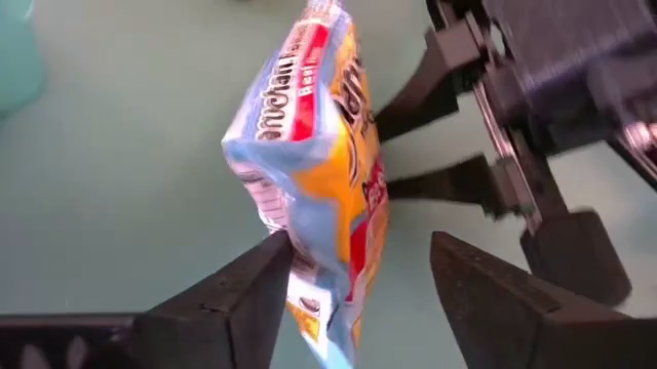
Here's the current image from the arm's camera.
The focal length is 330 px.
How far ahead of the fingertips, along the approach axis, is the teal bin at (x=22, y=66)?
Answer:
2.0 inches.
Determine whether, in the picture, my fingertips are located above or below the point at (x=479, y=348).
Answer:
Above.
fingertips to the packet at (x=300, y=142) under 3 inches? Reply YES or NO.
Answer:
YES.
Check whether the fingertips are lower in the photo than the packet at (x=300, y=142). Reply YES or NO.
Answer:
YES.
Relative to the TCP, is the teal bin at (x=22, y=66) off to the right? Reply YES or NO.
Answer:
NO.
